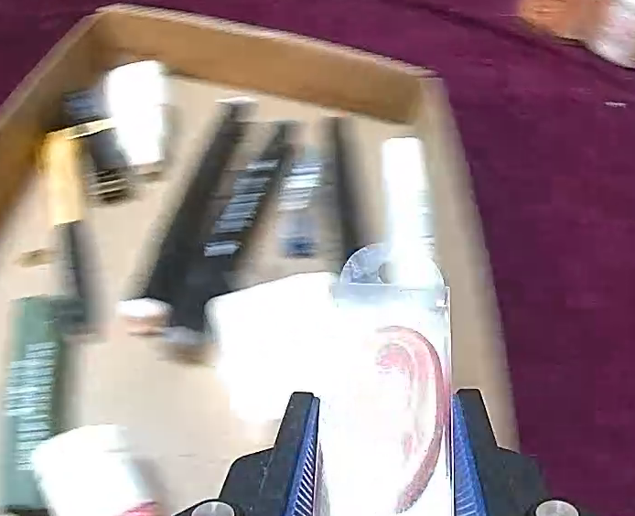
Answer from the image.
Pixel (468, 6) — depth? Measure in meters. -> Around 0.512 meters.
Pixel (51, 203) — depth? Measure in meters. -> Around 0.230 meters.
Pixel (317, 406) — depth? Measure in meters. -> Around 0.115 meters.
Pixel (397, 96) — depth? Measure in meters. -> Around 0.313 meters.
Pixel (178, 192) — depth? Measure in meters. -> Around 0.252 meters.
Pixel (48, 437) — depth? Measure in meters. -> Around 0.155 meters.
